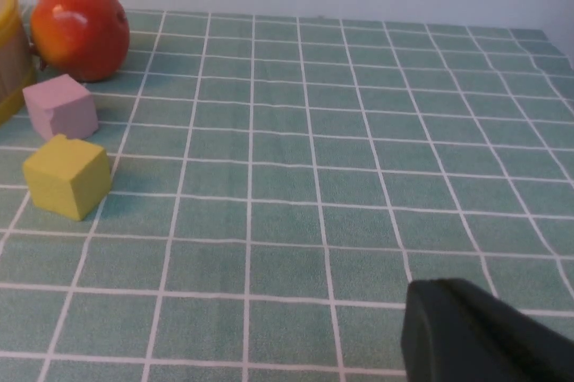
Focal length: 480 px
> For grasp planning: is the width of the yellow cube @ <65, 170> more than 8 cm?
no
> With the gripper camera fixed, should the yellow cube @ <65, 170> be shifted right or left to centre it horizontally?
right
